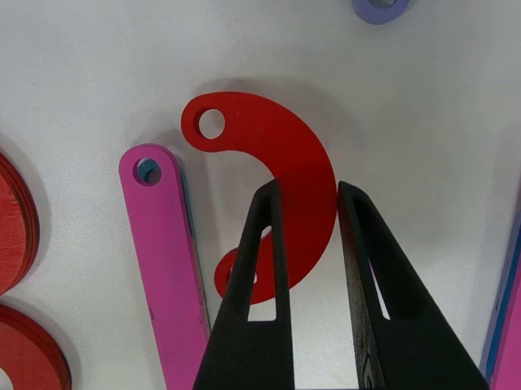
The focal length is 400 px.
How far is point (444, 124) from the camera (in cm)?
13.8
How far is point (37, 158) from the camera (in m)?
0.145
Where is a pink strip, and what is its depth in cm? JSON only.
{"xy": [155, 201], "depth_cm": 13.7}
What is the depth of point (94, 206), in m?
0.149
